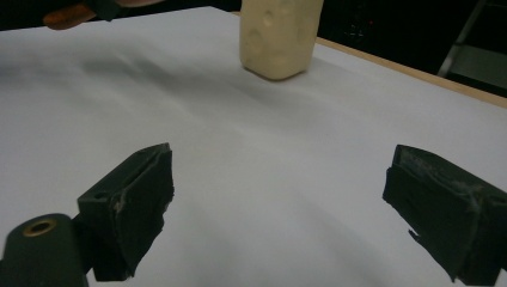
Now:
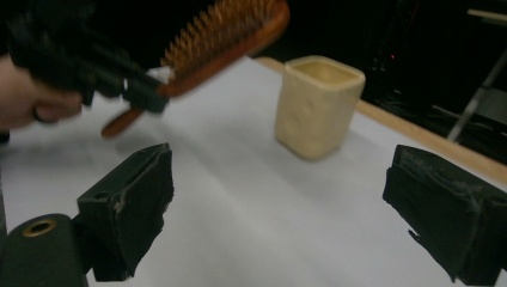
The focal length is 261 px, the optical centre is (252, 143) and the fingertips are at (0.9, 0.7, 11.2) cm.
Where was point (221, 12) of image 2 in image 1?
out of view
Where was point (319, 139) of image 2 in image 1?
[283, 53]
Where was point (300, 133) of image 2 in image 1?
[263, 50]
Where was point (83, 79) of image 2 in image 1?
out of view
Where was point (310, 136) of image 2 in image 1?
[273, 51]
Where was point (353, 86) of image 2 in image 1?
out of view
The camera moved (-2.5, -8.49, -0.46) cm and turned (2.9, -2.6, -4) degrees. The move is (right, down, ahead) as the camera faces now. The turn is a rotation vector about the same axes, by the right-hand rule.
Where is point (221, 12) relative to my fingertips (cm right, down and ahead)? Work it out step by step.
Same point in image 1: out of view, so can't triangulate
Estimated depth ~ 21.4 cm
Right of the camera = (x - centre x) * depth / focal length = (221 - 252) * 21.4 / 261 = -2.5 cm
Down from the camera = (y - centre y) * depth / focal length = (12 - 143) * 21.4 / 261 = -10.7 cm
Offset = (right, down, depth) - fingertips = (-2.5, -10.7, 21.4) - (0.9, 0.7, 11.2) = (-3.4, -11.4, 10.2) cm
Would closing now pinch that exact spot? no
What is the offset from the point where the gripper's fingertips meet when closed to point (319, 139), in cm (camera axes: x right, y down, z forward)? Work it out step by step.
Same point in image 1: (283, 53)
Lens distortion: small
Corrected for the turn = (283, 53) rotated by (-2.9, 2.6, 4) degrees = (300, 70)
Disparity in y = 70 - 139 = -69 px
Pixels from centre = 70 - 143 = -73 px
Depth = (focal length * move down - pixels from centre * move ahead) / disparity = (261 * (-8.49) - (-73) * (-0.46)) / (-69) = (-2215.89 - 33.58) / (-69) = -2249.47 / (-69) = 32.6 cm
Right of the camera = (x - centre x) * depth / focal length = (319 - 252) * 32.6 / 261 = 8.4 cm
Down from the camera = (y - centre y) * depth / focal length = (139 - 143) * 32.6 / 261 = -0.5 cm
Offset = (right, down, depth) - fingertips = (8.4, -0.5, 32.6) - (0.9, 0.7, 11.2) = (7.5, -1.2, 21.4) cm
Would closing now pinch that exact spot? no
